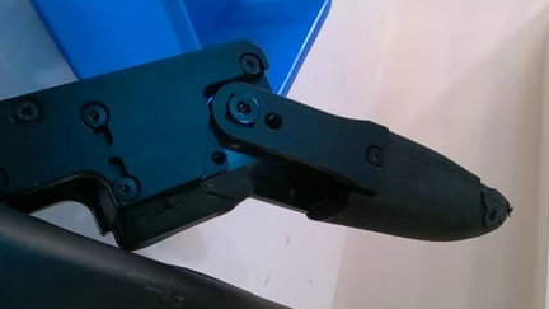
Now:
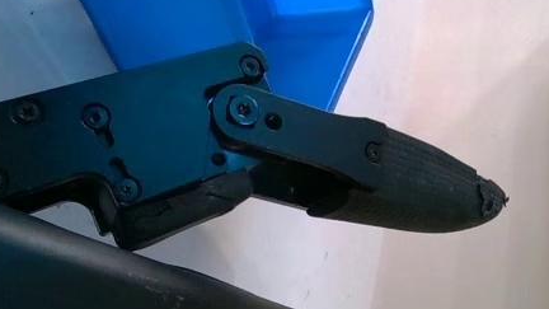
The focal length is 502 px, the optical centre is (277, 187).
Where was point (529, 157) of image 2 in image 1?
[494, 146]
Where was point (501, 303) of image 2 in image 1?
[462, 290]
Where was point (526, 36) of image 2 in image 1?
[496, 26]
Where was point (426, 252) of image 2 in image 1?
[391, 240]
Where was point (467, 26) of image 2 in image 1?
[438, 15]
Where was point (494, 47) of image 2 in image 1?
[464, 37]
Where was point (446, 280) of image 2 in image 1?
[410, 267]
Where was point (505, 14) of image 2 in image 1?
[475, 4]
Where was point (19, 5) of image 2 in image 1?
out of view
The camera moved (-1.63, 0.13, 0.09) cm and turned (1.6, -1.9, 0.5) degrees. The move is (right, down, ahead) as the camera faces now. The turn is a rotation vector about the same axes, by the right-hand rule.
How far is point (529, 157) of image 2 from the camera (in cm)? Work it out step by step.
In image 1: (494, 146)
Lens distortion: small
Without the rotation = (494, 146) rotated by (-1.6, 1.9, -0.5) degrees = (513, 158)
Shift in x = 513 - 529 = -16 px
Pixels from centre = 513 - 277 = 236 px
Depth = (focal length · move right - pixels from centre · move ahead) / shift = (502 · (-1.63) - 236 · 0.09) / (-16) = (-818.26 - 21.24) / (-16) = -839.5 / (-16) = 52.5 cm
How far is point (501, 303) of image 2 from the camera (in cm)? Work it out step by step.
In image 1: (462, 290)
Lens distortion: small
Without the rotation = (462, 290) rotated by (-1.6, 1.9, -0.5) degrees = (483, 304)
Shift in x = 483 - 501 = -18 px
Pixels from centre = 483 - 277 = 206 px
Depth = (focal length · move right - pixels from centre · move ahead) / shift = (502 · (-1.63) - 206 · 0.09) / (-18) = (-818.26 - 18.54) / (-18) = -836.8 / (-18) = 46.5 cm
